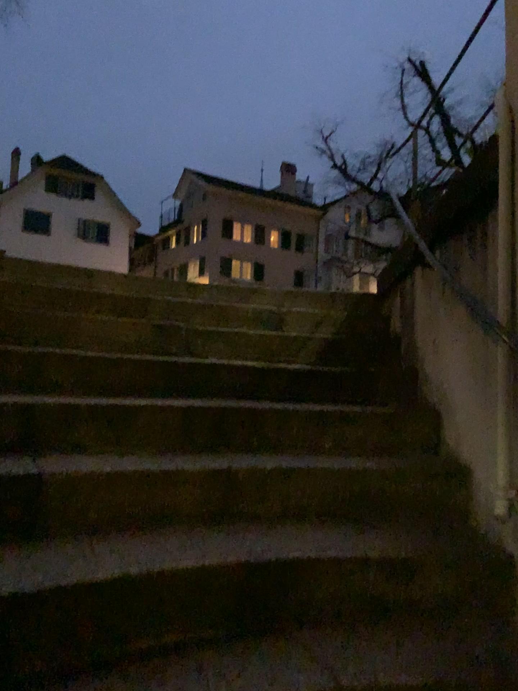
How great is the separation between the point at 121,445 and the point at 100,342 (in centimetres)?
73

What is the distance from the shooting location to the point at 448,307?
207 centimetres

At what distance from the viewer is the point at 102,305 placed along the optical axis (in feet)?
9.29

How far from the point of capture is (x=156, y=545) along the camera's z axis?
5.15ft

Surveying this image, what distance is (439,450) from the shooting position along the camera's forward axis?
208 centimetres

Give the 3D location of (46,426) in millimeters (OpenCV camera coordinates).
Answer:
(-693, 289, 1873)

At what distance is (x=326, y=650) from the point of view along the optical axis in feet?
4.45

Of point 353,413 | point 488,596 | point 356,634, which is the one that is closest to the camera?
point 356,634

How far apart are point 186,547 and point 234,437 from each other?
60cm

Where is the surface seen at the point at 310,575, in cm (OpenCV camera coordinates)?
(14, 62, 150)

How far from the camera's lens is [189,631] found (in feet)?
4.44

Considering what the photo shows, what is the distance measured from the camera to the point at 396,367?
8.89ft

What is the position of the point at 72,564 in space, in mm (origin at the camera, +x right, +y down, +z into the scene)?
(-451, 551, 1397)

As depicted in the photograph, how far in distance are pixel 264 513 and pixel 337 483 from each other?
26 cm

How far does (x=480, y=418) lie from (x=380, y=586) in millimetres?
622

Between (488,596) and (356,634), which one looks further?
(488,596)

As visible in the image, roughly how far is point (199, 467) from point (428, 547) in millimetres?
729

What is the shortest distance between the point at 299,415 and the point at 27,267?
1.67 meters

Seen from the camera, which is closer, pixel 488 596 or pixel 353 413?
pixel 488 596

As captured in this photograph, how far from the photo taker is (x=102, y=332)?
8.57 ft

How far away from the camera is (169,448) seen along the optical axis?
1.97 meters

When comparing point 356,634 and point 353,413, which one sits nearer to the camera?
point 356,634

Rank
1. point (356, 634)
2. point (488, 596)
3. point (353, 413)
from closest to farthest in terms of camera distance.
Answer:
point (356, 634)
point (488, 596)
point (353, 413)
